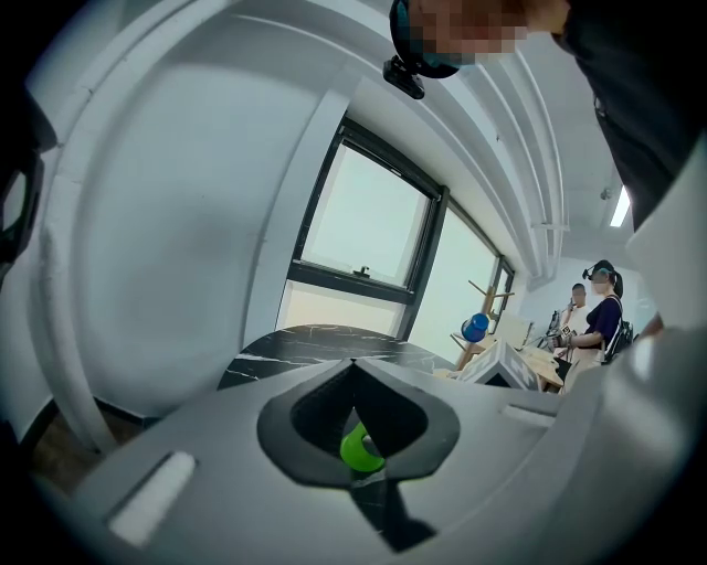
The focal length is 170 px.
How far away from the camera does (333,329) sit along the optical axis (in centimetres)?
67.8

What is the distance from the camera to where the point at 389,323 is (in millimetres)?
1212

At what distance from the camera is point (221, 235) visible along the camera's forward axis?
38.9cm

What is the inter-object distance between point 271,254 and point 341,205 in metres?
0.588

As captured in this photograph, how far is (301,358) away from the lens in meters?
0.412

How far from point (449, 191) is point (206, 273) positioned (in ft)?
5.045

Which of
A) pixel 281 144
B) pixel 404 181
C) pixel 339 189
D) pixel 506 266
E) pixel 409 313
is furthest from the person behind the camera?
pixel 506 266

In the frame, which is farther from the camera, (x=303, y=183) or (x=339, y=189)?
(x=339, y=189)

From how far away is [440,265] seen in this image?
1.341 meters

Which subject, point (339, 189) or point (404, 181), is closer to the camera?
point (339, 189)

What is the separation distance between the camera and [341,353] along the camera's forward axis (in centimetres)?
49.7

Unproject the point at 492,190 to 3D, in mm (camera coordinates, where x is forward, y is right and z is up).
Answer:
(1033, 1131, 717)

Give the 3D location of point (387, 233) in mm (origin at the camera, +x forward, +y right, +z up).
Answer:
(1072, 223, 297)

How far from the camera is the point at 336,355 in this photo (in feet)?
1.567

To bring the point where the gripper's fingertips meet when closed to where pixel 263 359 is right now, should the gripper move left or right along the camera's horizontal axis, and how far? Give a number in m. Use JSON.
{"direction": "left", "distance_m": 0.228}

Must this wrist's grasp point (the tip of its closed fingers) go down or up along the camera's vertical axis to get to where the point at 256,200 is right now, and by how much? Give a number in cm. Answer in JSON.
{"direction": "up", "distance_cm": 27.6}

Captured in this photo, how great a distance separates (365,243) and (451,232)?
35.40 inches

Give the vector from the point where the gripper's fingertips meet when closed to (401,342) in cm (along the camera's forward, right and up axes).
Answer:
(61.6, 21.4, -24.7)

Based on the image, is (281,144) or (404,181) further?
(404,181)

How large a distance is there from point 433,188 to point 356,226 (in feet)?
2.286

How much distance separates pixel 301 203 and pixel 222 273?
12.14 inches

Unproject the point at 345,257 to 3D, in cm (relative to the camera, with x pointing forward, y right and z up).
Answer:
(97.9, -4.9, 12.1)

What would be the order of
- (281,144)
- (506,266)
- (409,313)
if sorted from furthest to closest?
1. (506,266)
2. (409,313)
3. (281,144)

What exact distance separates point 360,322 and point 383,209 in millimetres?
765

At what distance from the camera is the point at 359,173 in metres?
0.903

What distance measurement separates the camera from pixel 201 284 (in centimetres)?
38.3

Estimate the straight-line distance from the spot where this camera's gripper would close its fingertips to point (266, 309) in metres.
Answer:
0.465
